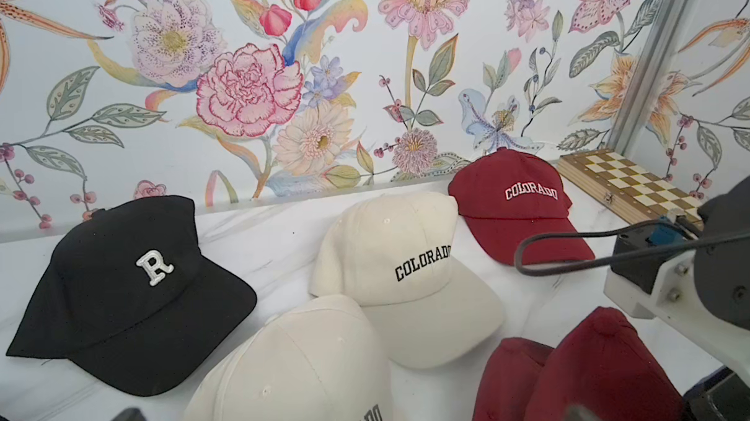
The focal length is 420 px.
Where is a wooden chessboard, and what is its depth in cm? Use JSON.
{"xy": [636, 194], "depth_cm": 67.9}
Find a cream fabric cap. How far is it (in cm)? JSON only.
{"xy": [384, 260], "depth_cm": 47.5}
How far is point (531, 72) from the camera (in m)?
0.770
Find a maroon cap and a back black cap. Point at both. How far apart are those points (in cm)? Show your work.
Maroon cap: pixel (508, 191), depth ≈ 61.0 cm
Back black cap: pixel (132, 307), depth ≈ 42.9 cm
Offset across the image ≈ 46.6 cm
Depth offset = 61.0 - 42.9 = 18.1 cm
Distance = sqrt(offset across the image^2 + depth offset^2) = sqrt(46.6^2 + 18.1^2) = 50.0 cm
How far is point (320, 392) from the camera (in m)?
0.309
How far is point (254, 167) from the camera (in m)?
0.677
